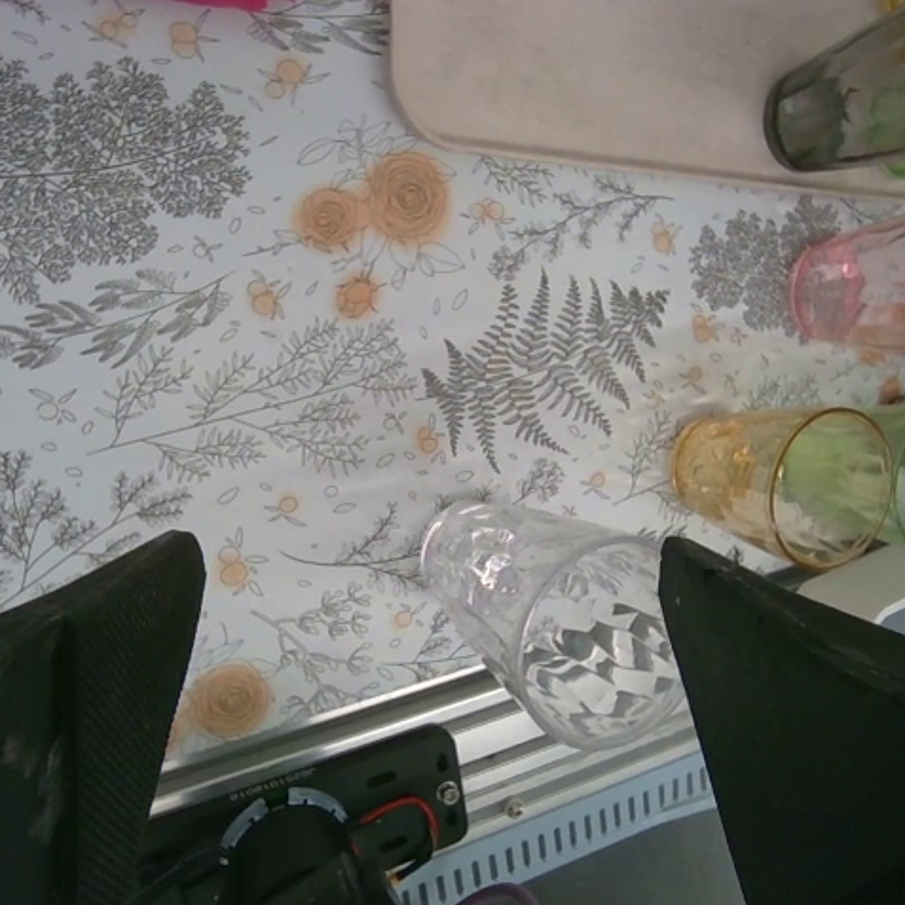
| forward reach from the gripper tips to the tray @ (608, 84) | 32.5 centimeters |
| the tray lateral displacement relative to the gripper | Right: 9.4 centimeters |
